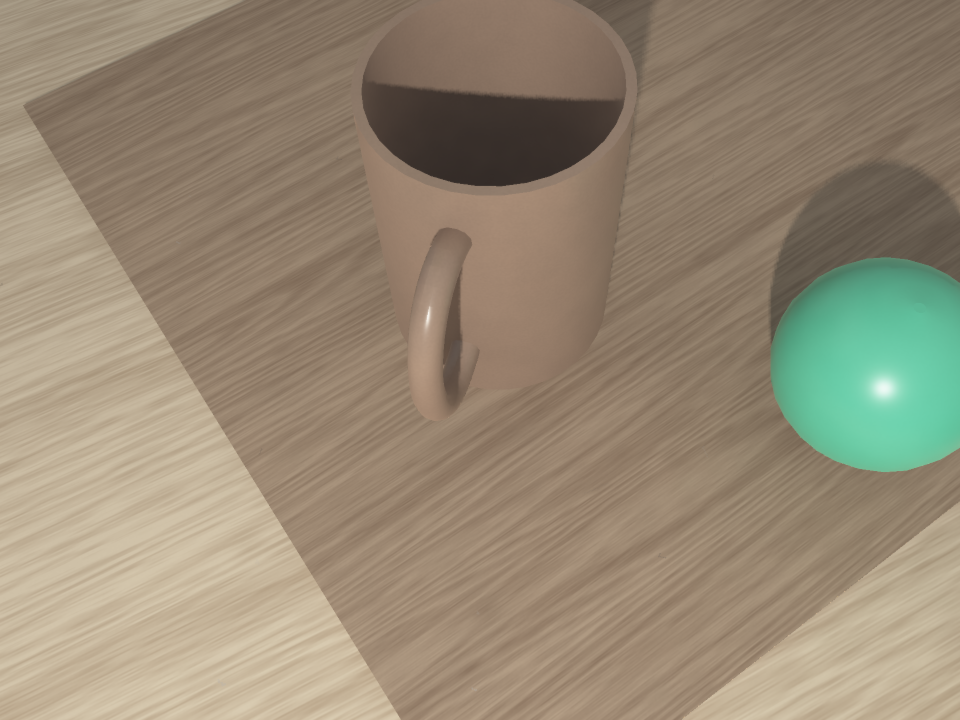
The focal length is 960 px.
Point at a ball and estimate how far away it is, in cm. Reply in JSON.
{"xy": [873, 364], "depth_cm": 27.1}
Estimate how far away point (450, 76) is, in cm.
30.7
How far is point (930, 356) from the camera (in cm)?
26.8
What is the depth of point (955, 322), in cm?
27.1
